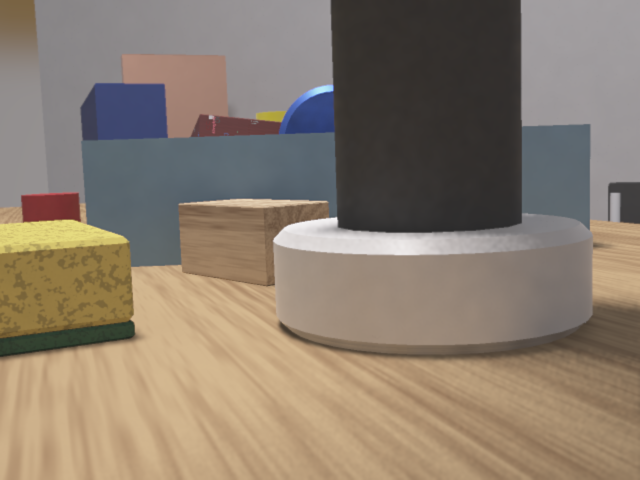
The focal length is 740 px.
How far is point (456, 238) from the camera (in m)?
0.22
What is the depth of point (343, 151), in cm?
25.8
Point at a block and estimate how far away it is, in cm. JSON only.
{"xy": [239, 236], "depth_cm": 36.8}
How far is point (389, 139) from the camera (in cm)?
24.1
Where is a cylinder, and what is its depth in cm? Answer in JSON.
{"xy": [50, 207], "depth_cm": 64.9}
